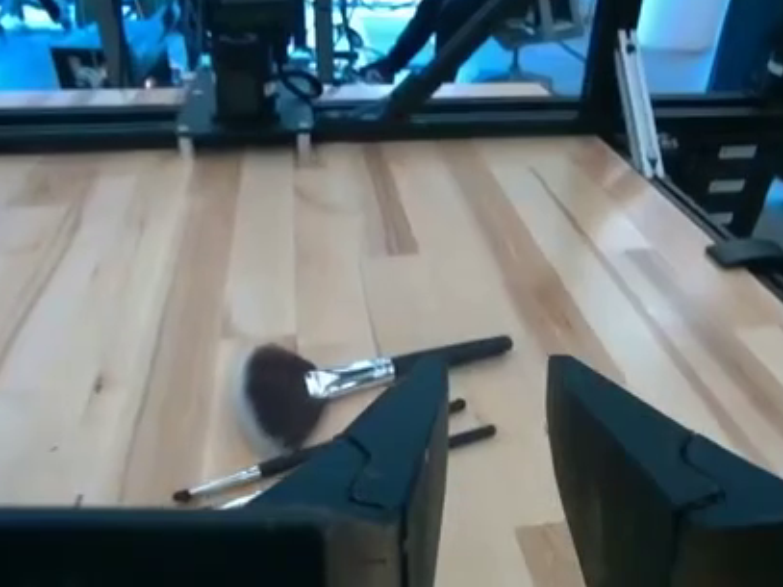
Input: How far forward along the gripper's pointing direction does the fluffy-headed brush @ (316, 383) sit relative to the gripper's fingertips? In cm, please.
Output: 19.2
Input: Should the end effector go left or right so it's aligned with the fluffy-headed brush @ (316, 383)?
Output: left
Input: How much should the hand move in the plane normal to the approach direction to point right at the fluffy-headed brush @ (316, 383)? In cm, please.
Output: left 7.8 and down 10.9
